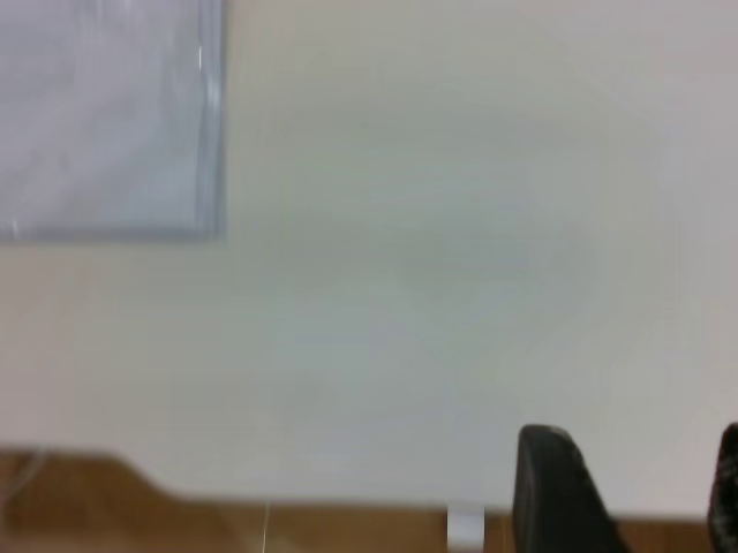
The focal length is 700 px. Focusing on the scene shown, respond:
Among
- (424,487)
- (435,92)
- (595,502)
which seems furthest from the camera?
(435,92)

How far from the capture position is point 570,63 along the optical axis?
0.528 meters

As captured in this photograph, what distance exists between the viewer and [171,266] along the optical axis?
48.5cm

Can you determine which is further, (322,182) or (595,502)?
(322,182)

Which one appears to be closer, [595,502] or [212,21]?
[595,502]

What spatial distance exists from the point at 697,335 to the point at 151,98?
0.418 meters

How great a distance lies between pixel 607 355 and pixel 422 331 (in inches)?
4.82

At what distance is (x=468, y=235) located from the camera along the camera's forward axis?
1.613ft

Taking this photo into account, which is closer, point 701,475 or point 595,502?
point 595,502

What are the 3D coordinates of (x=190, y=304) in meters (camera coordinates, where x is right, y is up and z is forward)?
(-0.117, -0.015, 0.477)

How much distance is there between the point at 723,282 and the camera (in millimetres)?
481

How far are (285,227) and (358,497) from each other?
7.42 inches

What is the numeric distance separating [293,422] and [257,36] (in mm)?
292

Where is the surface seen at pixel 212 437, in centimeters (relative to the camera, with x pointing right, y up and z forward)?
(-9.6, -9.9, 45.0)

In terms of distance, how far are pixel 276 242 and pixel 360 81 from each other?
0.460ft

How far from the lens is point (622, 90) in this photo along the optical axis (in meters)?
0.522

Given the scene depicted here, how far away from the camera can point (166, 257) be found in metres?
0.487

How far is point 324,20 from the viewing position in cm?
53.9

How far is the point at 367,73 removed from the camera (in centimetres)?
52.7

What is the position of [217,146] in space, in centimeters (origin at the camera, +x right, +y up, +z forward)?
(-10.6, 9.9, 51.1)

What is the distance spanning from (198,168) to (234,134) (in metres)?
0.037

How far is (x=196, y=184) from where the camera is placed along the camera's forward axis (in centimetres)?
50.2

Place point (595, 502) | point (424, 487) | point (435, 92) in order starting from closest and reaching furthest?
1. point (595, 502)
2. point (424, 487)
3. point (435, 92)
